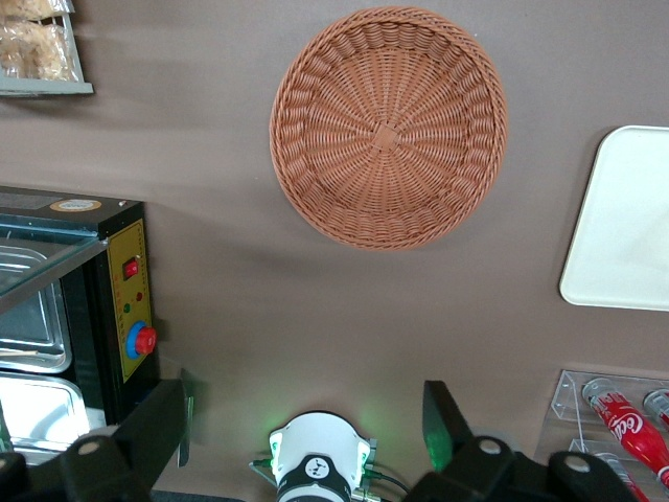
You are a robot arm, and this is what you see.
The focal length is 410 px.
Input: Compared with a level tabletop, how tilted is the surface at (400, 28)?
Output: Approximately 62 deg.
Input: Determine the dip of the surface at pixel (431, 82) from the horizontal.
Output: Approximately 1 deg.
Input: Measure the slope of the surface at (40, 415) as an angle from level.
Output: Approximately 2 deg.
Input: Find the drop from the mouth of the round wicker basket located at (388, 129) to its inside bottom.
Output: Approximately 4.5cm.
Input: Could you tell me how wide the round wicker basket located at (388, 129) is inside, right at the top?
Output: Approximately 27.4cm.
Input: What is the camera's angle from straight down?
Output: Approximately 21 deg.
